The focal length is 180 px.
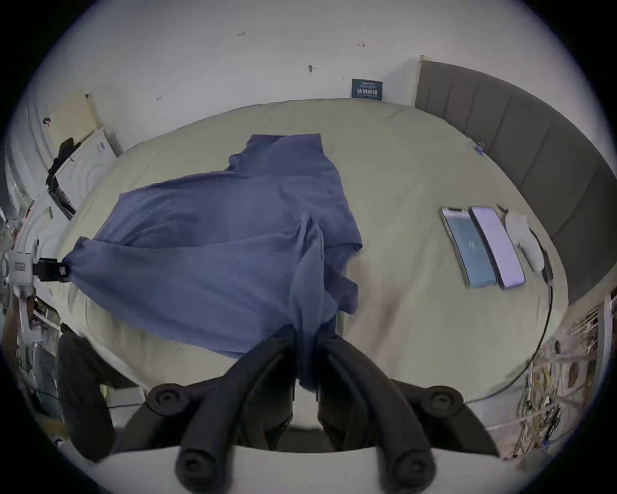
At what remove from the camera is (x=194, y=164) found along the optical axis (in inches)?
14.97

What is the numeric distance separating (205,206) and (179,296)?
125 millimetres

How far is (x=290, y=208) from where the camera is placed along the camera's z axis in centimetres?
21.5

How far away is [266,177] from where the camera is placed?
9.56 inches

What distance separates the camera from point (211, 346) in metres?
0.149

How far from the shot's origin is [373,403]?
4.3 cm

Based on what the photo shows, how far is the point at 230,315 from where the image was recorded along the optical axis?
0.522 ft

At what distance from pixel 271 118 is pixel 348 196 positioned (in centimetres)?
50.2

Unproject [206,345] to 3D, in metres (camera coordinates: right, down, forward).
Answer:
(-0.104, 0.100, 0.149)

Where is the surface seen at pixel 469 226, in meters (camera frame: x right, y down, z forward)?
(0.262, -0.034, 0.221)

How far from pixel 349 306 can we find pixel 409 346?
0.259 feet

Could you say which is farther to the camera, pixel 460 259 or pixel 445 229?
pixel 445 229

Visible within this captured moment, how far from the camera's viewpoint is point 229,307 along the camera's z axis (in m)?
0.162

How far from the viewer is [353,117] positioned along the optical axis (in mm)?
492

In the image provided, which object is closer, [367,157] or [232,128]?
[367,157]

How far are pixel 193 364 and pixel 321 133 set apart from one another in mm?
523

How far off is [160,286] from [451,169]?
556mm

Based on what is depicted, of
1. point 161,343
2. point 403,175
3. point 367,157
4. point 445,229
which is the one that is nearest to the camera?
point 161,343

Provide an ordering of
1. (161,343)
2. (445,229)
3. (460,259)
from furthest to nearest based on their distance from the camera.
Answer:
(445,229)
(460,259)
(161,343)

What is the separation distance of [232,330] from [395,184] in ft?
1.036

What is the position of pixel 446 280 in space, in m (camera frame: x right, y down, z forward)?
(0.171, 0.042, 0.184)

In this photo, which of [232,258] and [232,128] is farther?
[232,128]

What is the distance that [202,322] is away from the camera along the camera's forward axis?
0.514ft
